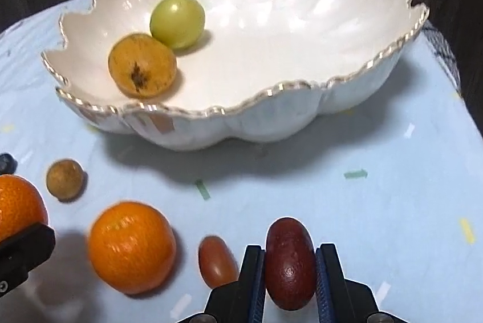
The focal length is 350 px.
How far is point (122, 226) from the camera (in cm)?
14.9
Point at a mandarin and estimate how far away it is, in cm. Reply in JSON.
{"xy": [130, 242], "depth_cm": 14.6}
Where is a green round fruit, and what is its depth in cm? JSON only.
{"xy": [177, 20], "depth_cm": 25.7}
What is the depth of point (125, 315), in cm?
15.2
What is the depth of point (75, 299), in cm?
15.6
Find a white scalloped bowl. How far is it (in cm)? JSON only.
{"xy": [307, 28], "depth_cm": 30.2}
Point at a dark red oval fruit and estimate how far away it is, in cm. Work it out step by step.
Location: (288, 250)
Opposite edges: (290, 218), (290, 310)
Size in the image = 310 - 218 = 92 px
True size: about 3.2 cm
Distance = focal length * true size / size in the image = 350 * 3.2 / 92 = 12.2 cm
